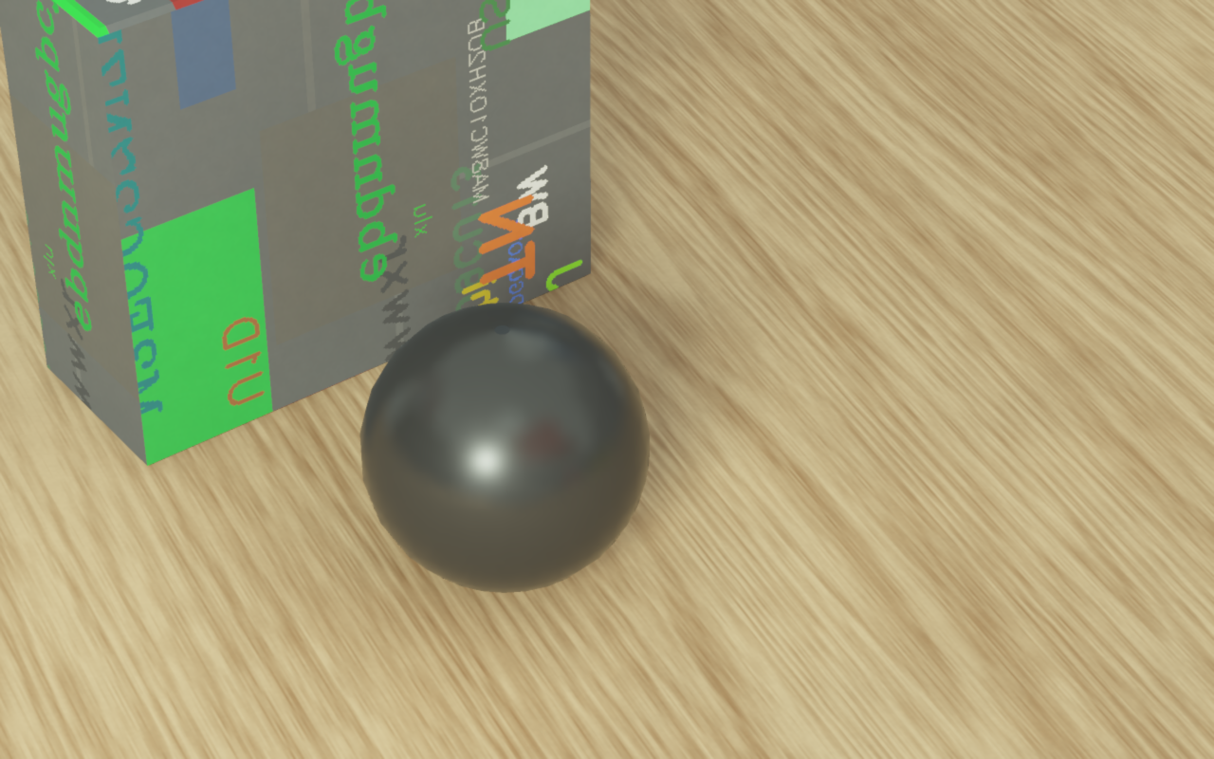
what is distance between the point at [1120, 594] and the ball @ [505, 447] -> 9.1cm
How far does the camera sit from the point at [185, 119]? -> 42.1cm
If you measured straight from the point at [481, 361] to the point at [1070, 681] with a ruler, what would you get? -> 9.0cm
